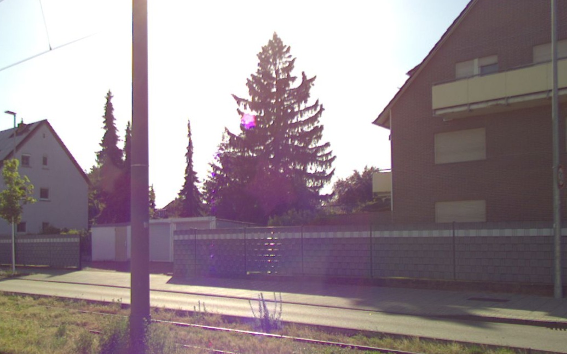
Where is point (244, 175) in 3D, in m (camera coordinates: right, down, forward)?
(-3.09, -0.13, 42.42)

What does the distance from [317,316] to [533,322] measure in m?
4.20

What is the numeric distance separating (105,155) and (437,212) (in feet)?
94.0

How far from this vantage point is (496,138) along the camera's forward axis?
22299mm

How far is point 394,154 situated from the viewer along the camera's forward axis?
968 inches

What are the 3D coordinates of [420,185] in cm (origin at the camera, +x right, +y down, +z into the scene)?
(558, 40, 2375)

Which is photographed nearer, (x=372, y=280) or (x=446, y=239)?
(x=446, y=239)

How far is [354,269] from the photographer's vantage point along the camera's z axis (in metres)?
18.1

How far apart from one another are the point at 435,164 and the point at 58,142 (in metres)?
34.9

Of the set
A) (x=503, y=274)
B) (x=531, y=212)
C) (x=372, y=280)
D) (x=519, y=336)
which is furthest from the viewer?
(x=531, y=212)

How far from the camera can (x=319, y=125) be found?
46.1 meters

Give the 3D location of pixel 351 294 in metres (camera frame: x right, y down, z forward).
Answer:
(1.96, 3.38, 16.34)

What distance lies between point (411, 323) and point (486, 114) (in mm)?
12936

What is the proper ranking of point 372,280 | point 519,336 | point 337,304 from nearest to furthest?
point 519,336, point 337,304, point 372,280

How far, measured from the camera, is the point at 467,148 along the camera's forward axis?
2298cm

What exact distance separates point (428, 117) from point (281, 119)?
2392 centimetres

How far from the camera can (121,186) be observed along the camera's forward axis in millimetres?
41522

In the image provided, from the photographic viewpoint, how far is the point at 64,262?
26.4 m

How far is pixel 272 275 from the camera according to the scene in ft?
64.7

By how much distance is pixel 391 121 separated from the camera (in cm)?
2485

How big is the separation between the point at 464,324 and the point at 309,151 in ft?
117

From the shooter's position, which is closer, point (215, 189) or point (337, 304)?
point (337, 304)

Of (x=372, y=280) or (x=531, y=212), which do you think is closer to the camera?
(x=372, y=280)
